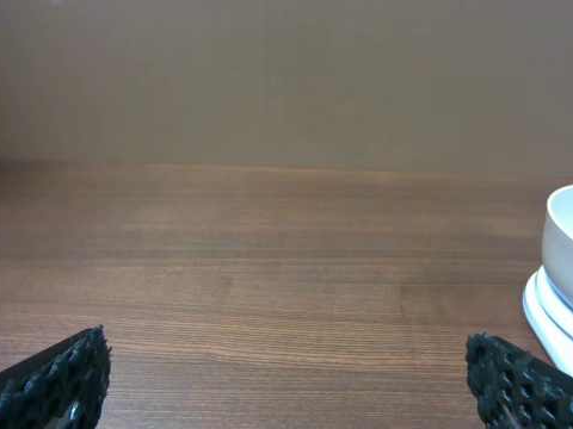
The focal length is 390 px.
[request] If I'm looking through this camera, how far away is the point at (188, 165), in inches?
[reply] It's roughly 24.6 in from the lens.
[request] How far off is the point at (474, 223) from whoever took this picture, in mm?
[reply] The point at (474, 223) sits about 476 mm away.
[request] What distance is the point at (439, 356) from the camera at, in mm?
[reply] Close to 299 mm.
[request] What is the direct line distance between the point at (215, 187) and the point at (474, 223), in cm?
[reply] I'd say 35.0 cm.
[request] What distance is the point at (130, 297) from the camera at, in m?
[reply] Approximately 0.357 m.
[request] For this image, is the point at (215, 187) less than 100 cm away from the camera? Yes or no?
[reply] Yes.
